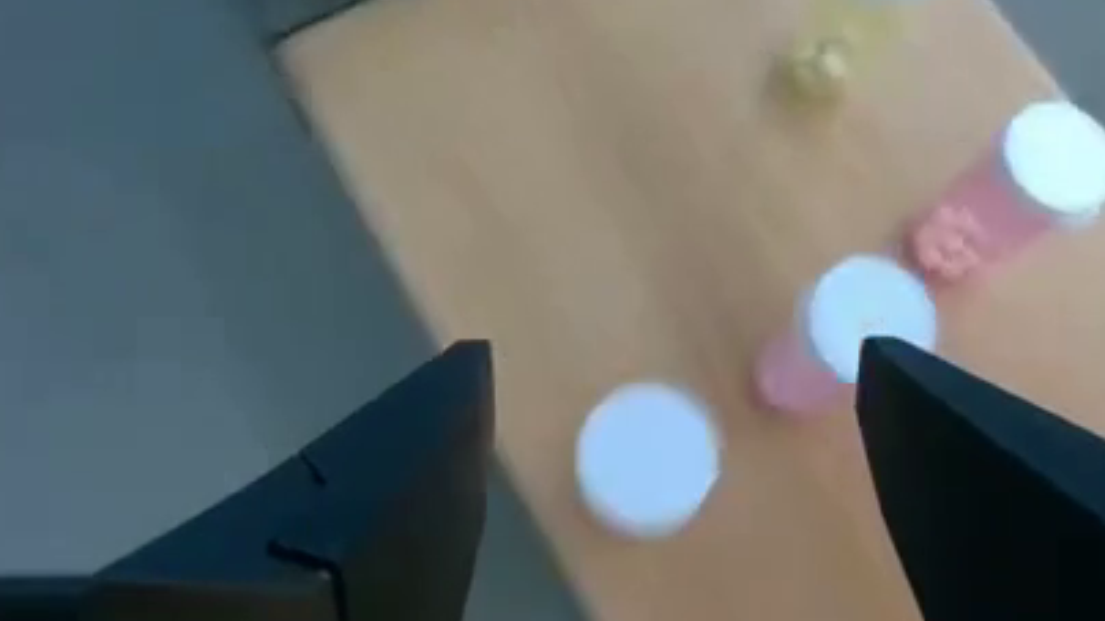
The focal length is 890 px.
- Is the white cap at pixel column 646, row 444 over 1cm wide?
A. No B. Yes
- B
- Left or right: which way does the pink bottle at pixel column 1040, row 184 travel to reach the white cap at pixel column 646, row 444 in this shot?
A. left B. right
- A
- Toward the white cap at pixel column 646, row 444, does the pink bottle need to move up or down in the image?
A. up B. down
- B
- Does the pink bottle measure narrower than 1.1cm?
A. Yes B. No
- B
